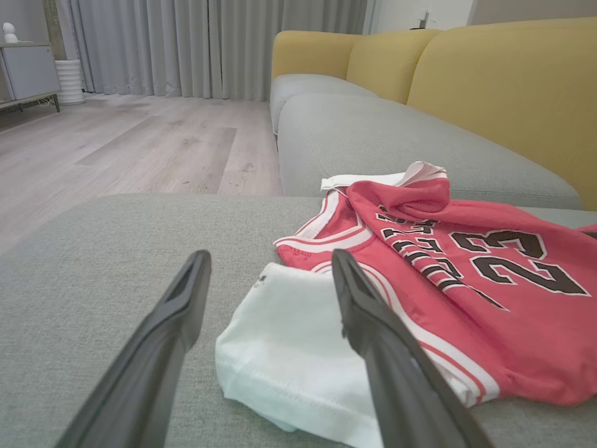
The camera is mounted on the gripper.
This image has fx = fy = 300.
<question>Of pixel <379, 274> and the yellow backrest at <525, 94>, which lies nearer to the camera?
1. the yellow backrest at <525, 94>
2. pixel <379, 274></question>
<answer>2</answer>
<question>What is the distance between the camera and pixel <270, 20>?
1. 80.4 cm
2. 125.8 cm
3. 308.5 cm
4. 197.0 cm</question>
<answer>3</answer>
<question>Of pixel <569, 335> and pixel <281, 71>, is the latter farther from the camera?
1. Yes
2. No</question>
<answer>1</answer>
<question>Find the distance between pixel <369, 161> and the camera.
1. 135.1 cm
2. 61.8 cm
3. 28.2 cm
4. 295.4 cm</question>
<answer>2</answer>
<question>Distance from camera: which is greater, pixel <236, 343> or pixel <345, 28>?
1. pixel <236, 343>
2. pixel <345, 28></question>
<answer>2</answer>
